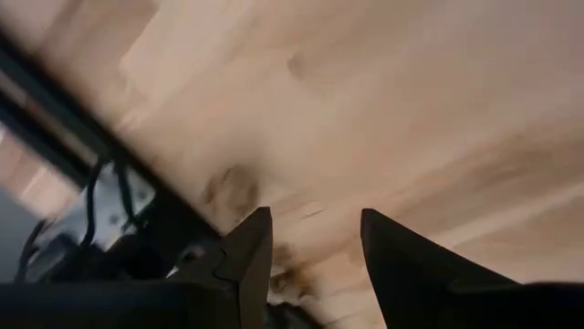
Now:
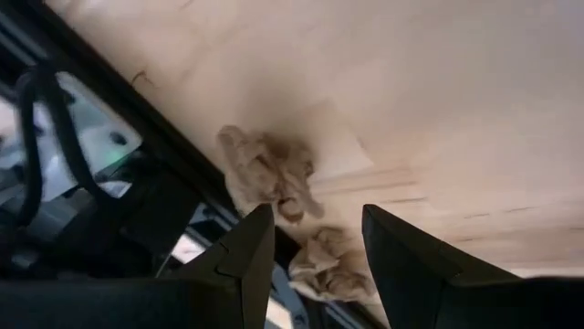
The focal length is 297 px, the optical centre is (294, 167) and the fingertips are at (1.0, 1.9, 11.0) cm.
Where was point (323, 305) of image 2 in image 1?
[285, 310]
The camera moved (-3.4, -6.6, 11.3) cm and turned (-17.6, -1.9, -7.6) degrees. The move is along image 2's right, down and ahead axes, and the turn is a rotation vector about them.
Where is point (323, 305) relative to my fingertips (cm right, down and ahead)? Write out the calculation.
Match in image 1: (285, 310)
Lens distortion: small
Corrected for the turn = (285, 310) rotated by (17.6, 1.9, 7.6) degrees = (284, 208)
Parallax in y = 208 - 305 = -97 px
Pixels from centre = 208 - 167 = 41 px
Depth = (focal length · move down - pixels from centre · move ahead) / parallax = (297 · (-6.6) - 41 · 11.3) / (-97) = (-1960.2 - 463.3) / (-97) = -2423.5 / (-97) = 25.0 cm
Right of the camera = (x - centre x) · depth / focal length = (323 - 294) · 25.0 / 297 = 2.4 cm
Down from the camera = (y - centre y) · depth / focal length = (305 - 167) · 25.0 / 297 = 11.6 cm
Offset = (right, down, depth) - fingertips = (2.4, 11.6, 25.0) - (1.0, 1.9, 11.0) = (1.4, 9.7, 14.0) cm
Is that point where the fingertips would close? no
